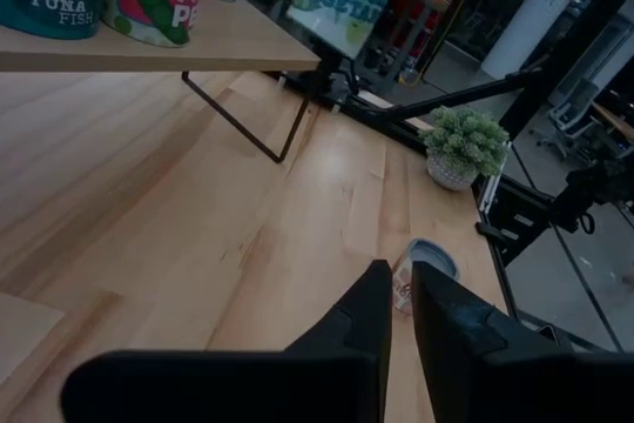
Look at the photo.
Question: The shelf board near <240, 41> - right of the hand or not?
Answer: No

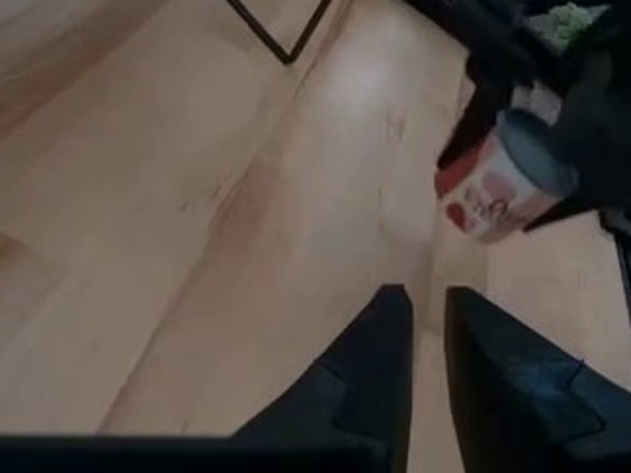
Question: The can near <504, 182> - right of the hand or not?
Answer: Yes

